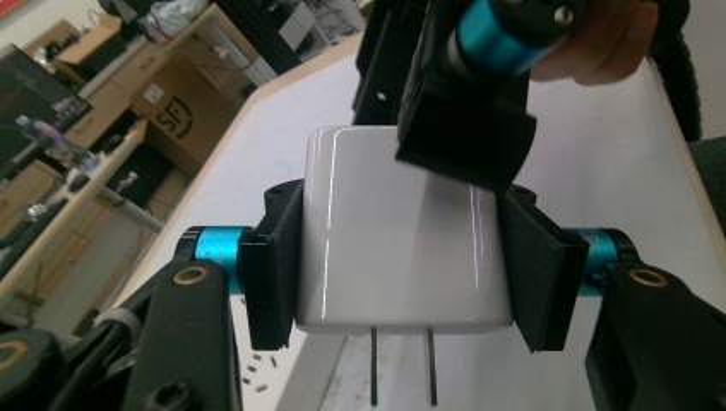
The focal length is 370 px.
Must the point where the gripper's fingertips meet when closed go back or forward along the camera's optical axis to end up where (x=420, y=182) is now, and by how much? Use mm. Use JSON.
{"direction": "back", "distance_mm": 24}

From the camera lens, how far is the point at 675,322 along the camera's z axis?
0.056 m

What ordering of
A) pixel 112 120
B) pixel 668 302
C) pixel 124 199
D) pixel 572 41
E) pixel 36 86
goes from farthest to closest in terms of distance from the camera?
pixel 112 120, pixel 124 199, pixel 36 86, pixel 572 41, pixel 668 302

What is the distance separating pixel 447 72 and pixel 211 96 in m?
3.472

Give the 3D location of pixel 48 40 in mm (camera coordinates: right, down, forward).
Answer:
(-2619, -1376, 3082)

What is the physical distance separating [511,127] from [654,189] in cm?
13.4

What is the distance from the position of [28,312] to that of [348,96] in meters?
2.221

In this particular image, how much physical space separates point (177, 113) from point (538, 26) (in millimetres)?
3295

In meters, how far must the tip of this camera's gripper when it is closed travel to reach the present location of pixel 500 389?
0.093

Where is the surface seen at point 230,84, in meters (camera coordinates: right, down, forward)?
(-1.168, -1.067, 3.290)

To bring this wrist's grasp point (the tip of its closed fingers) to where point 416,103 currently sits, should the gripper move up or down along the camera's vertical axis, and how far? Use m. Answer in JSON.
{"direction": "up", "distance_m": 0.029}

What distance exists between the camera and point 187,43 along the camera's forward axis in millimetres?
2981

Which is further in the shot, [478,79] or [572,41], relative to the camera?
[572,41]

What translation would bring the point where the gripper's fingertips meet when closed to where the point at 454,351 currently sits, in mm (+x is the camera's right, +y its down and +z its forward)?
(33, 63, 61)

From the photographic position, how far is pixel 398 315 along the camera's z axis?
8.2 cm

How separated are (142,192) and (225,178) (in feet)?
9.367

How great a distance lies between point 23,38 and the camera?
2976 millimetres

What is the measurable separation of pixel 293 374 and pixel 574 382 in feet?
0.407

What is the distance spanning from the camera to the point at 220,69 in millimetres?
3171

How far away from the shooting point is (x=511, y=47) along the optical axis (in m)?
0.070

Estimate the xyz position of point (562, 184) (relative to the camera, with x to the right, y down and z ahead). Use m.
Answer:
(0.109, -0.011, 0.200)

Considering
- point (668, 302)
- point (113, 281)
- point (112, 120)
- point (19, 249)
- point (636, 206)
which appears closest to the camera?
point (668, 302)

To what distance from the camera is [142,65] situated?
115.49 inches

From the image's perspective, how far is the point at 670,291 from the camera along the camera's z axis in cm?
6.3

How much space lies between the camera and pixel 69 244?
2.187 metres

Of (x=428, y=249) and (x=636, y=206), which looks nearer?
(x=428, y=249)
